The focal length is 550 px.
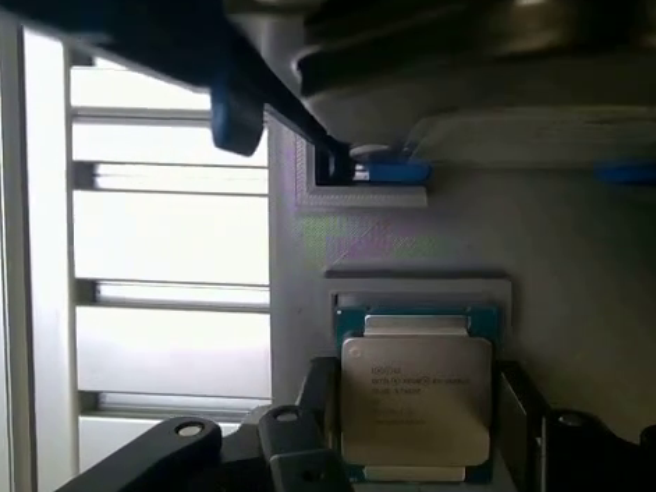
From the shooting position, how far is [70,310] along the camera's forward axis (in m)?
0.195

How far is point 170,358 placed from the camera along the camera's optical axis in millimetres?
193

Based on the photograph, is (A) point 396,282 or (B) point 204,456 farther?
(A) point 396,282

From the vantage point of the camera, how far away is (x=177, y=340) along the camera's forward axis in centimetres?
19.2

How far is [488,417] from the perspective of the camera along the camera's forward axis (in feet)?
0.458

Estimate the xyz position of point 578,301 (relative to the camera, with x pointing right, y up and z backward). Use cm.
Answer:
(8.0, -1.8, -16.9)

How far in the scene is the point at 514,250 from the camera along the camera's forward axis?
0.554 feet

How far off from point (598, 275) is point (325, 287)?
0.086 meters

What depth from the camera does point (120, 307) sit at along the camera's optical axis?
0.193 m

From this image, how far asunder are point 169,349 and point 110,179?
0.200 ft

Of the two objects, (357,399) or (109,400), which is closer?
(357,399)

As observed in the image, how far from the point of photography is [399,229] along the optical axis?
17.1 cm

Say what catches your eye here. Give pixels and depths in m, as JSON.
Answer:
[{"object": "cpu", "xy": [415, 399], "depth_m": 0.141}, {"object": "holder", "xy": [419, 286], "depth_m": 0.165}]

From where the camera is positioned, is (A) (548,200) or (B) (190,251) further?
(B) (190,251)

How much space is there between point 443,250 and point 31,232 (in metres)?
0.139

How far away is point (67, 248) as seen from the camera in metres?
0.191

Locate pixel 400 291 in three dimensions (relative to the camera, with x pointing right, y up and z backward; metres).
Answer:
(0.022, -0.014, -0.166)

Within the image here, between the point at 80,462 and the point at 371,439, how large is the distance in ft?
0.385
